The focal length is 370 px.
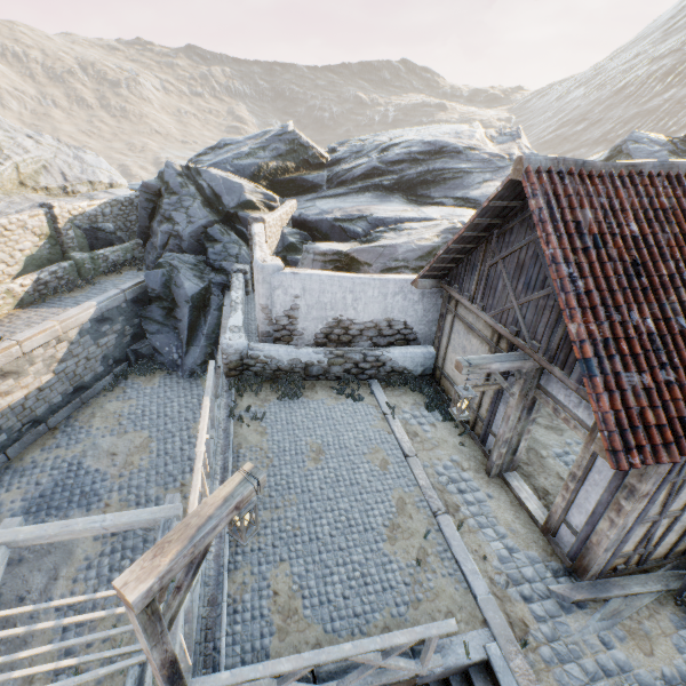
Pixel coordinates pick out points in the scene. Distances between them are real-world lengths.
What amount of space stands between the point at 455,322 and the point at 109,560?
10452 millimetres

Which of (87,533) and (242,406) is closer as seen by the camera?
(87,533)

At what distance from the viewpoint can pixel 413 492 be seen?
7436 millimetres

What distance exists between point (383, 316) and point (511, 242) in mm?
4164

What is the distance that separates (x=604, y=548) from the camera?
5.65 m

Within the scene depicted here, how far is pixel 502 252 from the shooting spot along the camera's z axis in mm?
6946

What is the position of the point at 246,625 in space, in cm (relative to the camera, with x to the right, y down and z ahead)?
(-138, 403, 529)

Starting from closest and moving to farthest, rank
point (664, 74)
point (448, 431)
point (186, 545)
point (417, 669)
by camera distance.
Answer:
point (186, 545) < point (417, 669) < point (448, 431) < point (664, 74)

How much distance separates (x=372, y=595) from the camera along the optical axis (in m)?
5.75

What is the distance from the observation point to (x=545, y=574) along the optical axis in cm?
620

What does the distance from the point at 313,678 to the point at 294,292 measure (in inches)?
297

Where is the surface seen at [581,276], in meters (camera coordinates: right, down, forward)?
(3.23, -0.92, 5.01)

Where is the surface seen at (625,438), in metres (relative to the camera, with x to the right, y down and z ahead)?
(3.34, 1.12, 4.42)

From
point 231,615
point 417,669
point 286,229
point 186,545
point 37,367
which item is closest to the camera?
point 186,545

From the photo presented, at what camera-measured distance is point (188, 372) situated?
15.7 m

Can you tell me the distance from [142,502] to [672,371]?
12.3 m

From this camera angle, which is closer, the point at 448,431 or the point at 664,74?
the point at 448,431

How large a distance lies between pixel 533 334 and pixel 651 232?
217 centimetres

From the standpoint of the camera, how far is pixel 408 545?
255 inches

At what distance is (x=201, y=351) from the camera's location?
15.6 meters

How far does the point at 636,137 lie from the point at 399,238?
17.8 m

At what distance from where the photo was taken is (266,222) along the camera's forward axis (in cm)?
1467

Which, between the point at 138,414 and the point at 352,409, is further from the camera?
the point at 138,414
